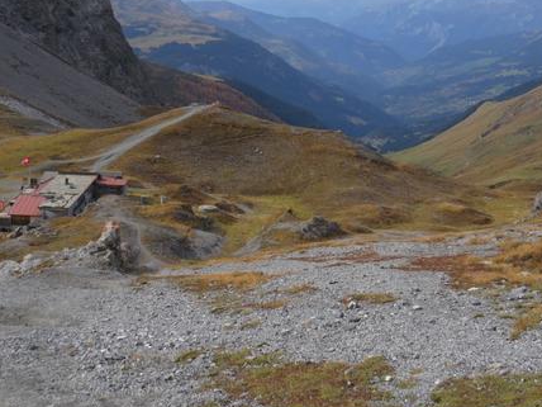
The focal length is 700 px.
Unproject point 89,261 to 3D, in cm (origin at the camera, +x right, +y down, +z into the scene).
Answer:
(-1466, 472, 5592)

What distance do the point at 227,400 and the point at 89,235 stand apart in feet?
138

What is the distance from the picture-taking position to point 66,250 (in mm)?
58867

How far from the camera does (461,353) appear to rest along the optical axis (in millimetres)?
28311

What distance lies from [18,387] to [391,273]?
24.5 m

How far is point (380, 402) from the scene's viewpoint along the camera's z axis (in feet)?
79.1

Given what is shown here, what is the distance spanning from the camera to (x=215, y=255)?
72.9m

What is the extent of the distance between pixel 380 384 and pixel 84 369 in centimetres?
1359

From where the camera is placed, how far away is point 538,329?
3048cm

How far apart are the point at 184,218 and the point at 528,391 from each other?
58.1 m

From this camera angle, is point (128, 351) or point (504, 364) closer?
point (504, 364)

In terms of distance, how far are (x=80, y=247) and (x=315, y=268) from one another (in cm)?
2124

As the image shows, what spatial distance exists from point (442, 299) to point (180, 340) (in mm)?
13705

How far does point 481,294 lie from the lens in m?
37.7

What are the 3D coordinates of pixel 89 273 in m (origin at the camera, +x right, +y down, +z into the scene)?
(-14.08, 5.42, 53.76)

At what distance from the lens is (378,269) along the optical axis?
4789cm

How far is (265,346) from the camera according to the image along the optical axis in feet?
107

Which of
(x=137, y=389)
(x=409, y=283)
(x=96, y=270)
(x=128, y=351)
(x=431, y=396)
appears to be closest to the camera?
(x=431, y=396)

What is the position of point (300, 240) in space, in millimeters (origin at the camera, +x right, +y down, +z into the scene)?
(3178, 3972, 76564)

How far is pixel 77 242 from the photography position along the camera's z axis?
62.9 m

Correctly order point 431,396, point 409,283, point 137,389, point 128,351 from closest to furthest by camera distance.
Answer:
point 431,396
point 137,389
point 128,351
point 409,283

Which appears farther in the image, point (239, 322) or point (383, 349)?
point (239, 322)

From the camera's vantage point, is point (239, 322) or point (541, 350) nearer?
point (541, 350)
